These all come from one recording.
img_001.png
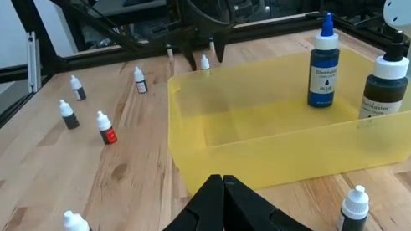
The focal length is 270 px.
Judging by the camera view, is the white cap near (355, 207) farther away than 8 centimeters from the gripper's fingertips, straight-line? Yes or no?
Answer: Yes
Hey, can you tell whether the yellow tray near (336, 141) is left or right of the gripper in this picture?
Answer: Right
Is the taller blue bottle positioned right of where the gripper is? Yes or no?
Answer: Yes
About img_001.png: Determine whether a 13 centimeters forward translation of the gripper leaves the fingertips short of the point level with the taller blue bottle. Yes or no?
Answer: Yes
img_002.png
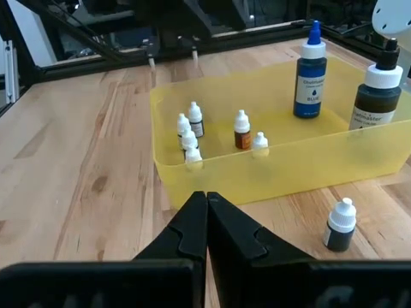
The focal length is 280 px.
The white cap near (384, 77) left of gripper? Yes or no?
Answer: No
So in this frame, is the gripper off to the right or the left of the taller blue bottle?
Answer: Left
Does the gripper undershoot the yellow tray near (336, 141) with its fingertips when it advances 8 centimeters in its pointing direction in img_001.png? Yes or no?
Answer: Yes
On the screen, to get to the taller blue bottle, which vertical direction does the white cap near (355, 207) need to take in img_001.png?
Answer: Up
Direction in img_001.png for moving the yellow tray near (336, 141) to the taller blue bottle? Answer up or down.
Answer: Up
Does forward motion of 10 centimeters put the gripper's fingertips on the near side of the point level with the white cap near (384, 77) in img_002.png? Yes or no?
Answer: Yes
